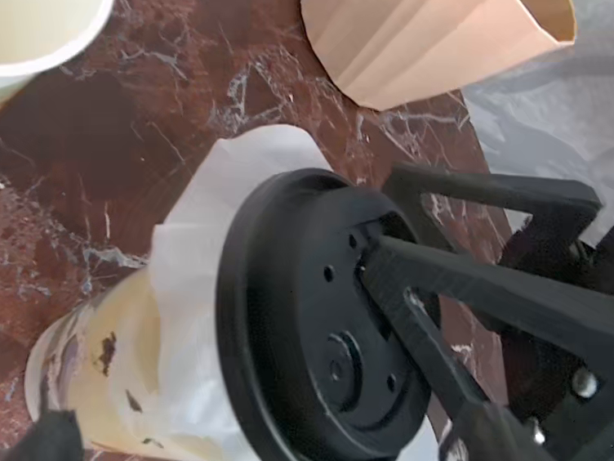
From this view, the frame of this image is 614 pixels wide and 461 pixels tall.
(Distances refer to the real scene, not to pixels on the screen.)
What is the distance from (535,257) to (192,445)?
0.14 meters

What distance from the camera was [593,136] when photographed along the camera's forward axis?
0.70 metres

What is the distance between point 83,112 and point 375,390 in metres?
0.24

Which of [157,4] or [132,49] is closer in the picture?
[132,49]

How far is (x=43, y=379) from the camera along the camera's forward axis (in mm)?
257

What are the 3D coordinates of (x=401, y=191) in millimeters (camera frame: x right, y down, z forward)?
(37, -16, 223)

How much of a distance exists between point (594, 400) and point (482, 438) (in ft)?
0.28

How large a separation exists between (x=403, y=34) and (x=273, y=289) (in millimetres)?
339

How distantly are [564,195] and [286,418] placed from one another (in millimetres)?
132

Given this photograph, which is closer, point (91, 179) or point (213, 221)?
point (213, 221)

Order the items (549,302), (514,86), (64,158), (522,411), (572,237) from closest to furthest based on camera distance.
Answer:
1. (549,302)
2. (522,411)
3. (572,237)
4. (64,158)
5. (514,86)

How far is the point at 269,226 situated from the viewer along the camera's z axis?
16.1 centimetres

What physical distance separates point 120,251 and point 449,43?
290mm

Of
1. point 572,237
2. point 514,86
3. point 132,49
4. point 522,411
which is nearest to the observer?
point 522,411

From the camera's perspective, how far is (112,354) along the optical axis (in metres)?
0.19

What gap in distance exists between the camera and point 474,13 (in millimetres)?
399

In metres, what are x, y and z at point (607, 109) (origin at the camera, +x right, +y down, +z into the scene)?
(0.369, -0.144, 0.690)

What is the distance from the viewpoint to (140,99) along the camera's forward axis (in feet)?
1.16

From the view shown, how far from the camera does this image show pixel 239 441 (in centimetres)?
15.7

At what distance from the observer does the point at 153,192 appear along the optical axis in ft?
1.13

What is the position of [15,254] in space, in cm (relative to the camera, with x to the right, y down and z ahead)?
(-15.0, 1.0, 27.8)

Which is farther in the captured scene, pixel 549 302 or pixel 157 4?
pixel 157 4

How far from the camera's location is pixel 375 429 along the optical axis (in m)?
0.17
